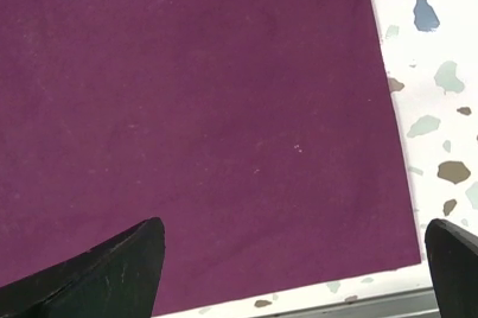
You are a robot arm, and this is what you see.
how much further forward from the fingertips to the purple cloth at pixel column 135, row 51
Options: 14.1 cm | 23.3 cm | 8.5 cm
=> 14.1 cm
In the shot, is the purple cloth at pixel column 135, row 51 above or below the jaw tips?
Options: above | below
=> above
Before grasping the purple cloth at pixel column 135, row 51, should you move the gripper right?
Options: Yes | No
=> No
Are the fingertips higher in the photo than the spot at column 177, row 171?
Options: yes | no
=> no
